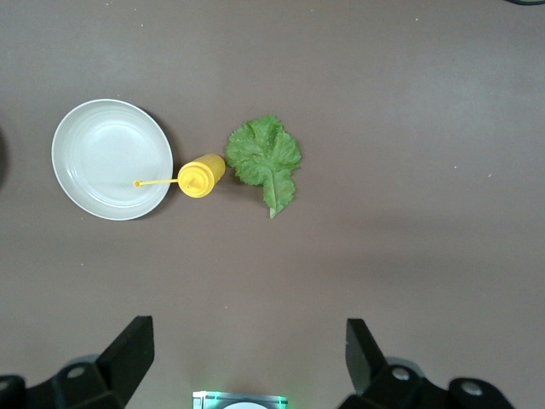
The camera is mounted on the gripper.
The yellow bottle at (200,176) sits 417 mm from the camera.
The beige plate at (81,149) sits 547 mm from the camera.
The 3D distance between the beige plate at (81,149) and the yellow bottle at (200,176) comes to 270 mm.
In camera coordinates, the spot at pixel (279,159) has a depth of 550 mm.
When the spot at pixel (81,340) and the lettuce leaf at (266,160) are compared by distance to the camera, the closer is the lettuce leaf at (266,160).
The camera depth at the spot at pixel (47,337) is 642 mm.
The lettuce leaf at (266,160) lies at a distance from the spot at pixel (279,159) of about 23 mm.
As the crow flies, the spot at pixel (47,337) to the spot at pixel (289,55) is 696 mm.
